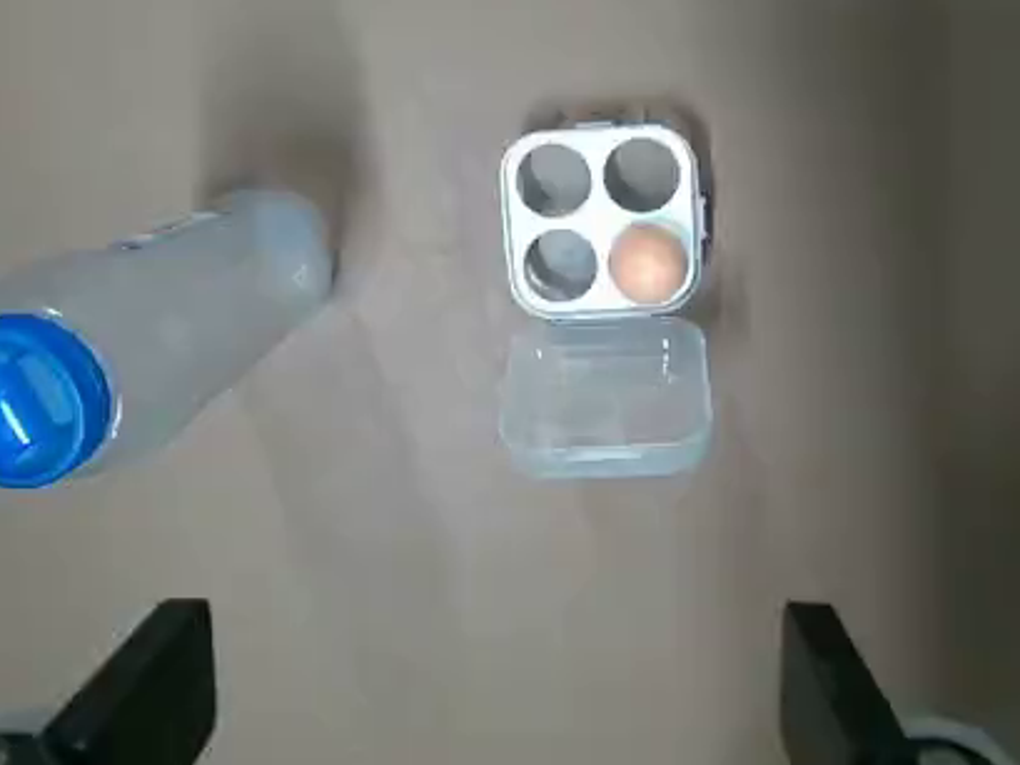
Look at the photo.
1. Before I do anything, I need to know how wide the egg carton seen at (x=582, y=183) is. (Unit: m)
0.109
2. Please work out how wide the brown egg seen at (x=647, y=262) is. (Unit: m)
0.042
